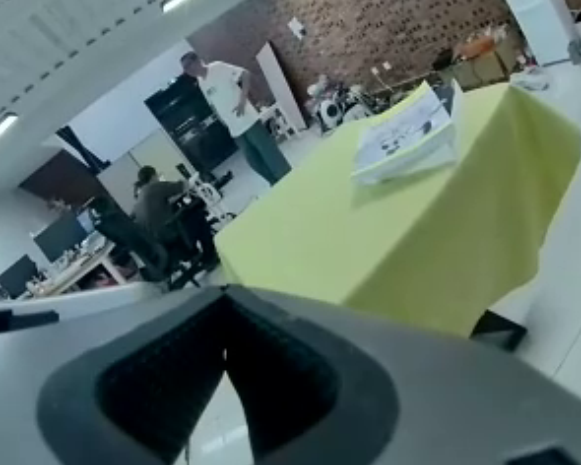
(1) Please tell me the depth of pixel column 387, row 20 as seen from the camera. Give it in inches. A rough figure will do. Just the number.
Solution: 106
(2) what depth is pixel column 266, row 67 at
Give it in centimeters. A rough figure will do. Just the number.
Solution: 526
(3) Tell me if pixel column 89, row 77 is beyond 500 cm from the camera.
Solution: no
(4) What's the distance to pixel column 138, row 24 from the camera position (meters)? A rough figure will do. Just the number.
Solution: 2.94
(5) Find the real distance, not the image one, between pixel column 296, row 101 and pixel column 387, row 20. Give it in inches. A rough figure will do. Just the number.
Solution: 113
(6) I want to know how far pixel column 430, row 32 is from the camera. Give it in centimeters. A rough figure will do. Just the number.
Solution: 246
